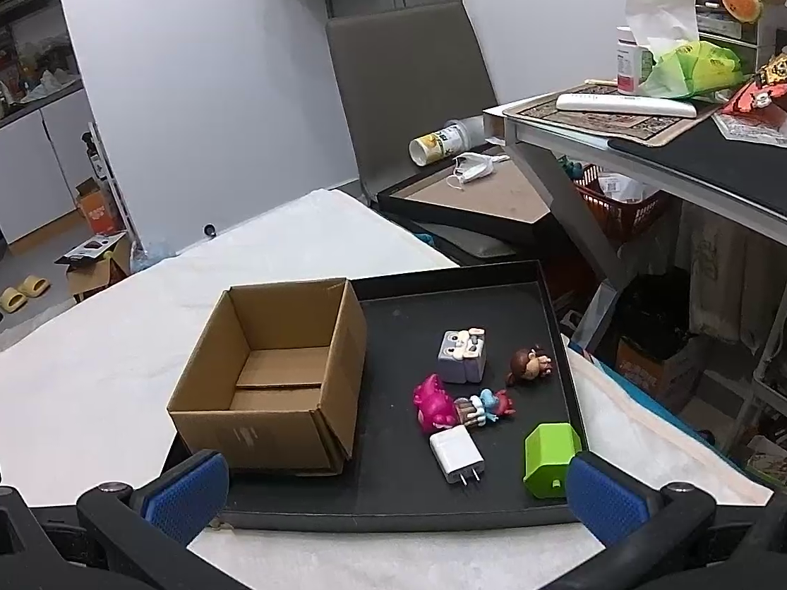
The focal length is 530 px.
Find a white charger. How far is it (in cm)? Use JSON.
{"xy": [452, 447], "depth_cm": 46.6}
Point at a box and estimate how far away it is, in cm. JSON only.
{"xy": [268, 389], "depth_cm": 57.5}
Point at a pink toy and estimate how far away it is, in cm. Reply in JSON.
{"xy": [433, 402], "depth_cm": 49.1}
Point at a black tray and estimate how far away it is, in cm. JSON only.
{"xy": [389, 488], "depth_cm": 46.4}
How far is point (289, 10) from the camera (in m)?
1.581
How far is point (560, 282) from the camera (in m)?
0.969
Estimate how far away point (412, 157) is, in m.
1.089
